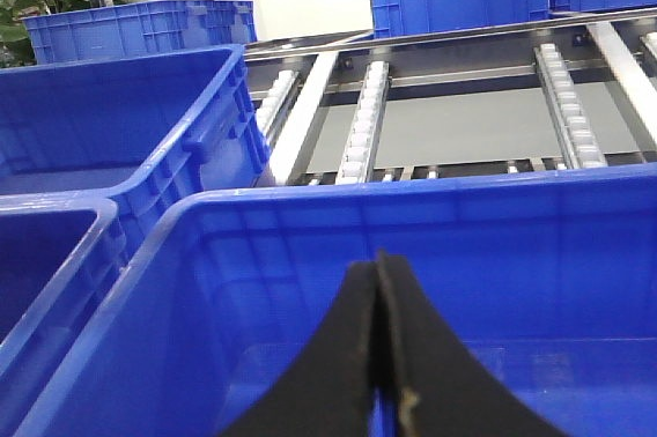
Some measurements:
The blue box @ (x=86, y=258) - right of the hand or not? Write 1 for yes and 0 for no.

0

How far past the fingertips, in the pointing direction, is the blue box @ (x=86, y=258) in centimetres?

Something like 24.7 cm.

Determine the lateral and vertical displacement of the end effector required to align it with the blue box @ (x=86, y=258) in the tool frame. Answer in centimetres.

The gripper should go 19.9 cm left and 14.2 cm down.

